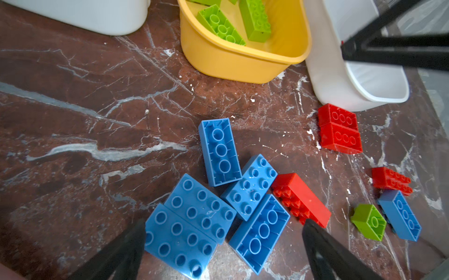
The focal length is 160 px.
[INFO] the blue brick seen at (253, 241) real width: 4 cm
